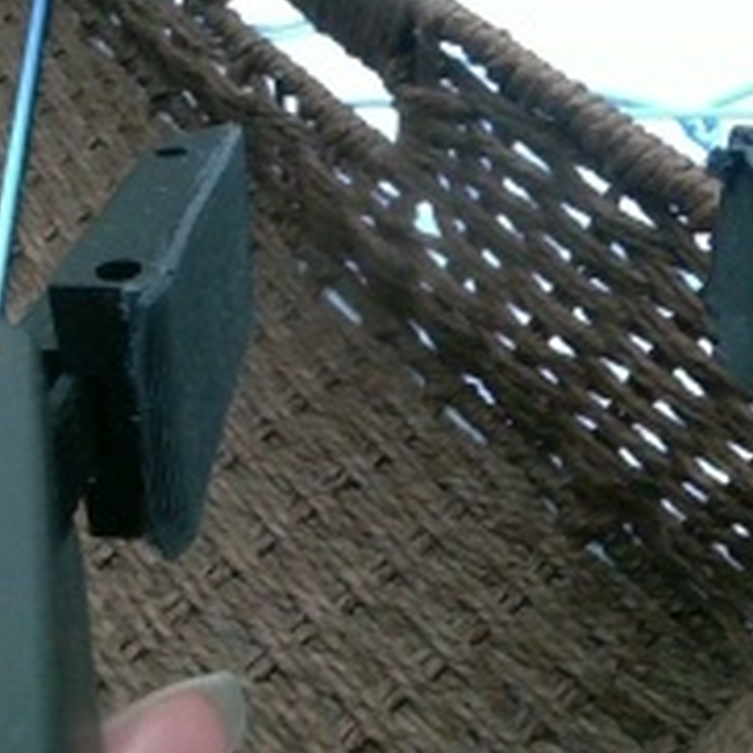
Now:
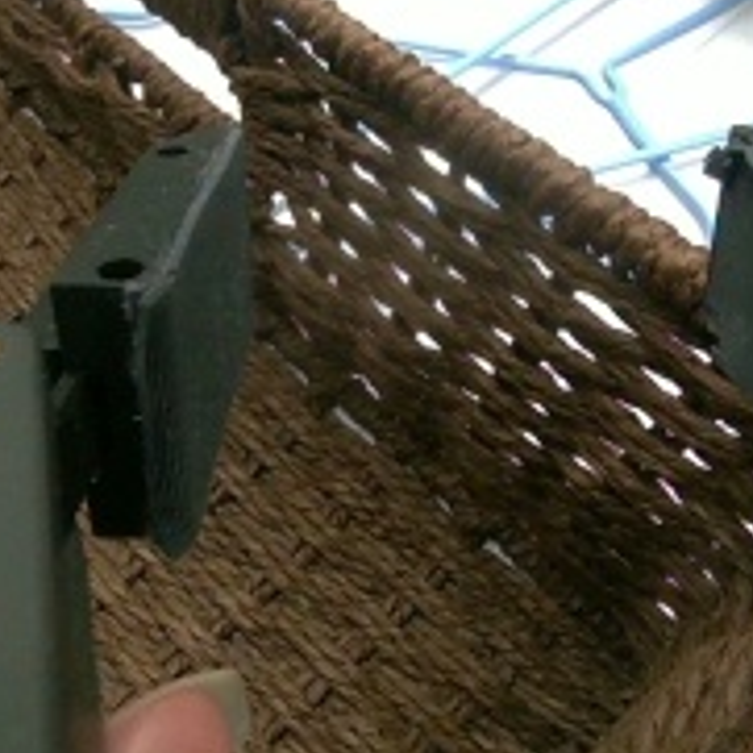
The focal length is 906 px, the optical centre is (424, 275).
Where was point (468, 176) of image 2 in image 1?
[624, 196]
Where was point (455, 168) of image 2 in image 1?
[614, 188]
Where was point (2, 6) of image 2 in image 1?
[164, 19]
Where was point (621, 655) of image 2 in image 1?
[719, 657]
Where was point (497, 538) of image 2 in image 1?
[600, 540]
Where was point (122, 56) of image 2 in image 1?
[279, 70]
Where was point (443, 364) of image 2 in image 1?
[575, 368]
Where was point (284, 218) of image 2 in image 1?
[428, 227]
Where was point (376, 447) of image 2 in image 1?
[488, 447]
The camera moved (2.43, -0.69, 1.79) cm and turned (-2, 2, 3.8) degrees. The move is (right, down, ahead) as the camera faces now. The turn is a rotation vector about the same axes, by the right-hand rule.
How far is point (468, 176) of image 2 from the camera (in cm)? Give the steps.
Same point in image 1: (624, 196)
Lens distortion: small
Without the rotation = (624, 196) rotated by (2, -2, -3.8) degrees = (585, 153)
Shift in x = 585 - 468 = 117 px
Pixels from centre = 585 - 424 = 161 px
Depth = (focal length * move right - pixels from centre * move ahead) / shift = (906 * 2.43 - 161 * 1.79) / 117 = (2201.58 - 288.19) / 117 = 1913.39 / 117 = 16.4 cm
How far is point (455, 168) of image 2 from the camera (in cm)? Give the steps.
Same point in image 1: (614, 188)
Lens distortion: small
Without the rotation = (614, 188) rotated by (2, -2, -3.8) degrees = (575, 145)
Shift in x = 575 - 455 = 120 px
Pixels from centre = 575 - 424 = 151 px
Depth = (focal length * move right - pixels from centre * move ahead) / shift = (906 * 2.43 - 151 * 1.79) / 120 = (2201.58 - 270.29) / 120 = 1931.29 / 120 = 16.1 cm
